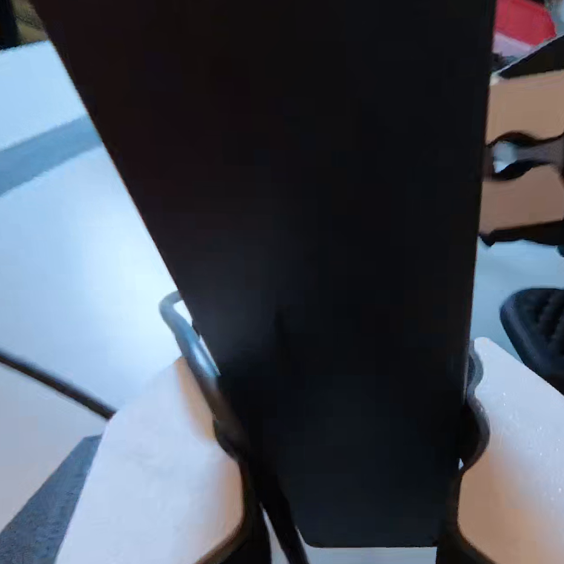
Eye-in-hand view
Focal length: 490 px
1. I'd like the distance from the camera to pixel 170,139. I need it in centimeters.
6.5 cm
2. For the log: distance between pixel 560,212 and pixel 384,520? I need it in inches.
7.6 in
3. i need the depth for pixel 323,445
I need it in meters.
0.096 m
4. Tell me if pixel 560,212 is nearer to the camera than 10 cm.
no
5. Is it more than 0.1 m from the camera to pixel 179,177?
no
